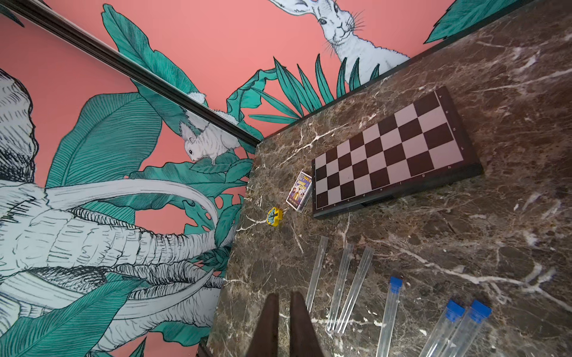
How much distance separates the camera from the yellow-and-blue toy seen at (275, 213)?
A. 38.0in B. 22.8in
B.
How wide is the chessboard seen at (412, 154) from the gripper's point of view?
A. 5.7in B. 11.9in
A.
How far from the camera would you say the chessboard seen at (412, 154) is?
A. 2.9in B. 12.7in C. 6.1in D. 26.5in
B.
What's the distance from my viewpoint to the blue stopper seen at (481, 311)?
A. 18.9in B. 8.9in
B.
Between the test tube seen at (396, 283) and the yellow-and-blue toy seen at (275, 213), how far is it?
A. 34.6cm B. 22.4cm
A.
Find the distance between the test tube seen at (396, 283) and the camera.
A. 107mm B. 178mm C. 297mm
C.
